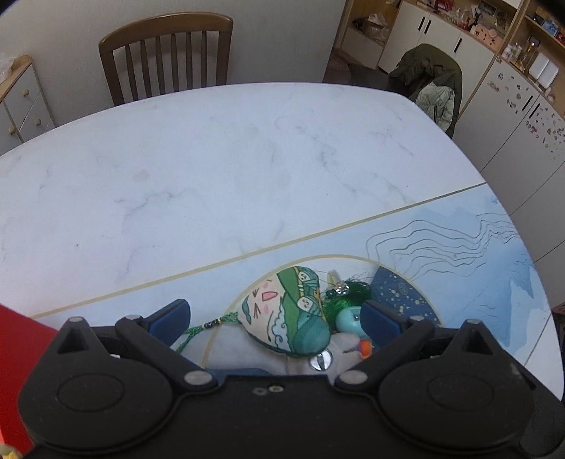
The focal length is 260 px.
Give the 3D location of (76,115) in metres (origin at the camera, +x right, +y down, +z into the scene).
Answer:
(-0.795, -0.498, 0.726)

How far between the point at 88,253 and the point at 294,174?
23.3 cm

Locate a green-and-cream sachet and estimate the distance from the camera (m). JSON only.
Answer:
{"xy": [286, 314], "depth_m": 0.164}

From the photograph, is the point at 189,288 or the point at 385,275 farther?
the point at 385,275

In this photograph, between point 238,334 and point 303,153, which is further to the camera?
point 303,153

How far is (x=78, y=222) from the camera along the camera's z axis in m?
0.218

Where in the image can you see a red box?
(21, 381)

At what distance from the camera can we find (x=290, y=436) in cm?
4.0

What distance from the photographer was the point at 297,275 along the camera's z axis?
194 mm

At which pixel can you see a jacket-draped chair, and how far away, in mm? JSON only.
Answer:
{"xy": [431, 85], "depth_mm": 931}

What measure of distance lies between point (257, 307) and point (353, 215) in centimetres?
15.4

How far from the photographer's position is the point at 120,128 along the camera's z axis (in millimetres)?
290

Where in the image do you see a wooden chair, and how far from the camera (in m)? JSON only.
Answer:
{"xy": [174, 53], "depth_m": 0.681}

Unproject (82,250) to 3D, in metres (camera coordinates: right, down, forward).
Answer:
(-0.189, 0.010, 0.205)

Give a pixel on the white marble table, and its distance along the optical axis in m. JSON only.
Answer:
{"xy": [212, 170], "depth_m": 0.275}

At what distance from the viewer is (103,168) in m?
0.255

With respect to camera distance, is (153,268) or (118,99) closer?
(153,268)

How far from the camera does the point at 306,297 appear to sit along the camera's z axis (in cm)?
17.4

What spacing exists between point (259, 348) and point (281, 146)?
0.757ft

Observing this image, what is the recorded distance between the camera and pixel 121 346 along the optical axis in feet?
0.256

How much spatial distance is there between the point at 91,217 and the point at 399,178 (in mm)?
374

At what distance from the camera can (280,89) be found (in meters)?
0.380
